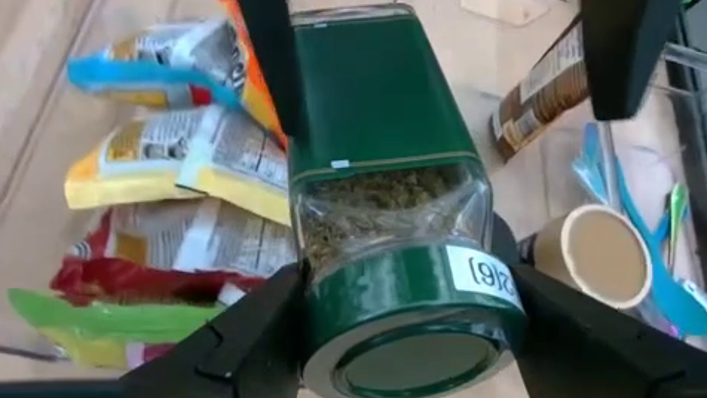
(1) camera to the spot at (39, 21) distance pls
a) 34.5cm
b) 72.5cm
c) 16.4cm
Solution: a
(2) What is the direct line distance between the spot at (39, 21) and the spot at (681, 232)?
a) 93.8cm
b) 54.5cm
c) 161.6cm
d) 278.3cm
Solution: b
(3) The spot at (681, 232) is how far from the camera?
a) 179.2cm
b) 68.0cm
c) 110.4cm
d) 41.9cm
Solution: d
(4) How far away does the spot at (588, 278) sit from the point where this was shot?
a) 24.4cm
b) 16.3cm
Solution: a
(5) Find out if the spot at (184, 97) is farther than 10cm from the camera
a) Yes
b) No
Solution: a
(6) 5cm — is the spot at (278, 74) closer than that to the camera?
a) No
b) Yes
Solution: a
